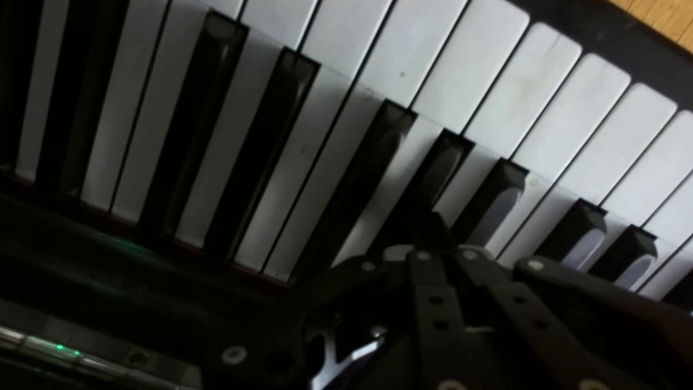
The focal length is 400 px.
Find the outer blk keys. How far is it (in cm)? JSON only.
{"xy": [390, 141], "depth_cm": 15.2}
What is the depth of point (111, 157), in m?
0.165
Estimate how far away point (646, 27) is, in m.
0.149
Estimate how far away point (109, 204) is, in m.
0.173
